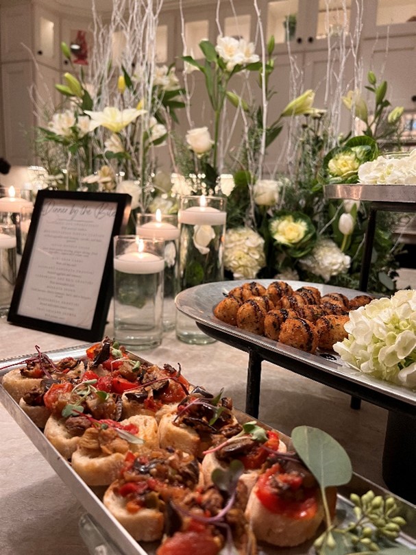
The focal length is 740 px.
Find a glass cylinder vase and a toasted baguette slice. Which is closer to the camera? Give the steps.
Glass cylinder vase: at (199, 254), depth ~ 110.3 cm
Toasted baguette slice: at (113, 461), depth ~ 52.5 cm
Comparison: 52.5 < 110.3
Closer to the camera: toasted baguette slice
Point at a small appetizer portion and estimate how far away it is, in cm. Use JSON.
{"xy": [150, 490], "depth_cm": 49.8}
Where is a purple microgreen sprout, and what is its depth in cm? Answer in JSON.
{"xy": [245, 431], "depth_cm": 54.9}
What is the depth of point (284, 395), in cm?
89.5
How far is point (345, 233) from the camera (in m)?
1.146
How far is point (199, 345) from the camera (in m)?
1.079
